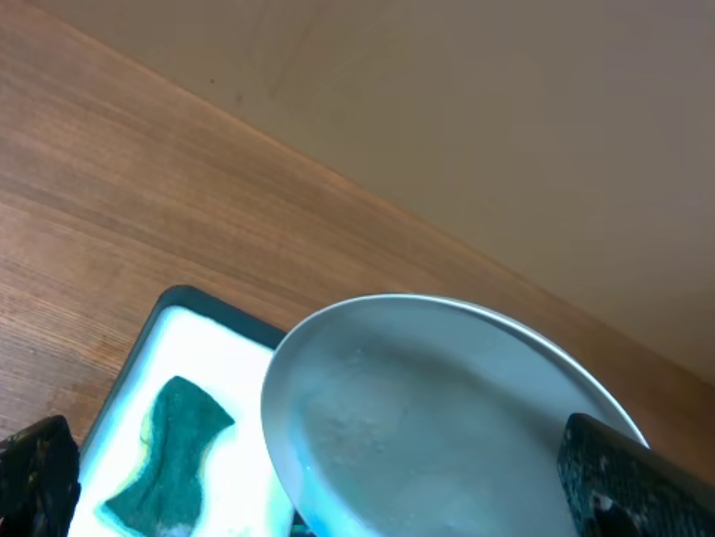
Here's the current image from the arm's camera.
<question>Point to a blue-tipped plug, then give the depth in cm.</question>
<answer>no blue-tipped plug visible</answer>
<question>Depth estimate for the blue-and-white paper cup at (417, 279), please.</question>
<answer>not visible</answer>
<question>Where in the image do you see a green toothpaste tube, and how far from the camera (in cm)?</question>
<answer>can't see any green toothpaste tube</answer>
